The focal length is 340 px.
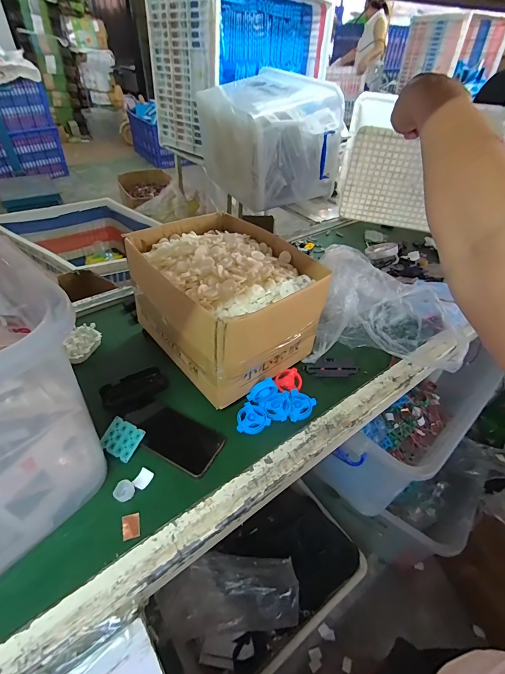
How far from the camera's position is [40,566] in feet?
1.35

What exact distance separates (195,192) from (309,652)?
2.15 m

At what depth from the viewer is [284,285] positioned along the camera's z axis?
52.3cm

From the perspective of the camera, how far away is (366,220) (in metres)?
1.15

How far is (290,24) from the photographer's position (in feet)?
5.52

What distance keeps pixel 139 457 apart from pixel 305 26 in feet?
7.28

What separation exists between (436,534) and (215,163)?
1.40 m

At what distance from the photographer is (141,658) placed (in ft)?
1.16

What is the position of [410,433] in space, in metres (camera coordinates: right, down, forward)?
(0.435, 0.264, 0.923)

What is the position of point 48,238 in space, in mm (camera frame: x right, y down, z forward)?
(-1055, -509, 1742)

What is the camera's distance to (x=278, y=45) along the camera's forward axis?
169.0cm

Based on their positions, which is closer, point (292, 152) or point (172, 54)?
point (292, 152)

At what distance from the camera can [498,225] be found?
244 mm

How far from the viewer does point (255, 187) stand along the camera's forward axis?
1.12m

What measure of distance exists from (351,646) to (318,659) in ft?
0.30

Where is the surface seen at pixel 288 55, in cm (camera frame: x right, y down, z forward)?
(18.8, -147.6, 176.5)

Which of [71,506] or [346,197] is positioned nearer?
[71,506]

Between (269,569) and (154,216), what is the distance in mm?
1712

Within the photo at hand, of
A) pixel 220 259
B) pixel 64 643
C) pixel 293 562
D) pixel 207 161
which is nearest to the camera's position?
pixel 64 643

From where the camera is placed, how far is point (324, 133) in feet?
3.55

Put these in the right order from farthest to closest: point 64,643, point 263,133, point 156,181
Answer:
point 156,181
point 263,133
point 64,643

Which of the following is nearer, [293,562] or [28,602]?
[28,602]

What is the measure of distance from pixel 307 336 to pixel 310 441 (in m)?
0.18
